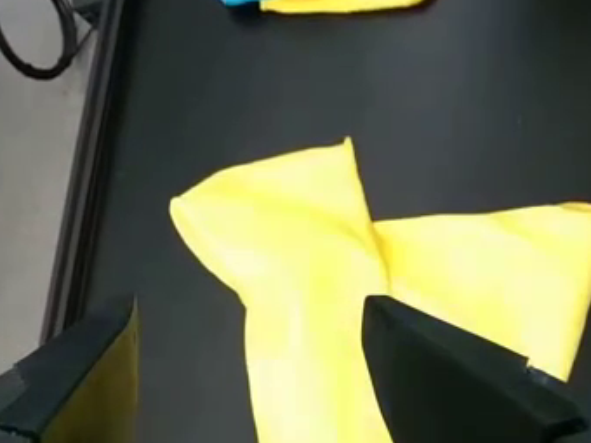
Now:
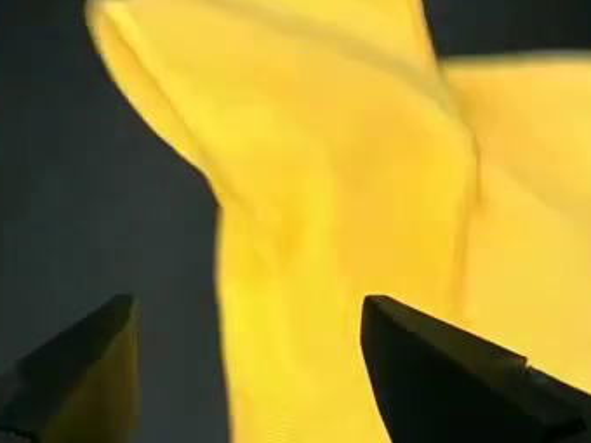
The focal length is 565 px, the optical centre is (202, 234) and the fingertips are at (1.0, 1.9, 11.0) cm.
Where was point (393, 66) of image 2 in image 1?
[336, 223]
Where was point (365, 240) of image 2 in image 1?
[325, 324]
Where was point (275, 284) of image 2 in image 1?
[276, 352]
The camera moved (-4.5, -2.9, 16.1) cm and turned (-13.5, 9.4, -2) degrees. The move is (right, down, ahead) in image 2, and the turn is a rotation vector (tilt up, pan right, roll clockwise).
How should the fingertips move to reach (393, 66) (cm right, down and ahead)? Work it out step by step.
Same point in image 1: (336, 223)
Lens distortion: small
With the camera's turn undone = (336, 223) rotated by (13.5, -9.4, 2) degrees = (246, 92)
Parallax in x = 246 - 393 = -147 px
Pixels from centre = 246 - 202 = 44 px
Depth = (focal length * move right - pixels from centre * move ahead) / parallax = (565 * (-4.5) - 44 * 16.1) / (-147) = (-2542.5 - 708.4) / (-147) = -3250.9 / (-147) = 22.1 cm
Right of the camera = (x - centre x) * depth / focal length = (393 - 202) * 22.1 / 565 = 7.5 cm
Down from the camera = (y - centre y) * depth / focal length = (66 - 234) * 22.1 / 565 = -6.6 cm
From the fingertips = (right, down, depth) - fingertips = (7.5, -6.6, 22.1) - (1.0, 1.9, 11.0) = (6.5, -8.5, 11.1) cm
Between the fingers? no
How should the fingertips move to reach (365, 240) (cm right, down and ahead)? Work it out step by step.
Same point in image 1: (325, 324)
Lens distortion: small
With the camera's turn undone = (325, 324) rotated by (13.5, -9.4, 2) degrees = (229, 192)
Parallax in x = 229 - 365 = -136 px
Pixels from centre = 229 - 202 = 27 px
Depth = (focal length * move right - pixels from centre * move ahead) / parallax = (565 * (-4.5) - 27 * 16.1) / (-136) = (-2542.5 - 434.7) / (-136) = -2977.2 / (-136) = 21.9 cm
Right of the camera = (x - centre x) * depth / focal length = (365 - 202) * 21.9 / 565 = 6.3 cm
Down from the camera = (y - centre y) * depth / focal length = (240 - 234) * 21.9 / 565 = 0.2 cm
From the fingertips = (right, down, depth) - fingertips = (6.3, 0.2, 21.9) - (1.0, 1.9, 11.0) = (5.3, -1.7, 10.9) cm
Between the fingers? no
